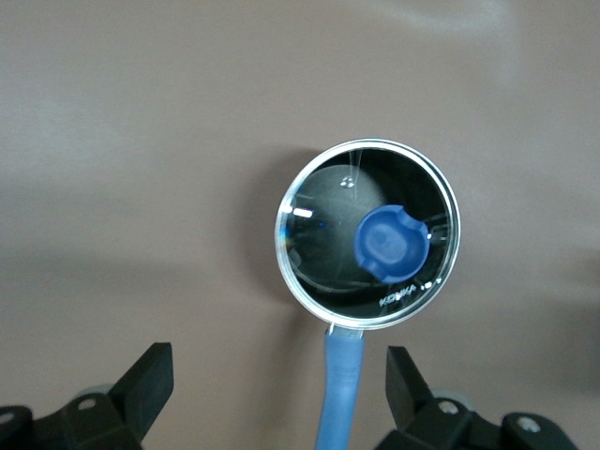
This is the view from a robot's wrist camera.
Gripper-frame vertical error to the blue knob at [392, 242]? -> up 4.1 cm
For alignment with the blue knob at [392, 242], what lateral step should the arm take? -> right 8.0 cm
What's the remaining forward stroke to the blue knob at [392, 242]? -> 12.4 cm
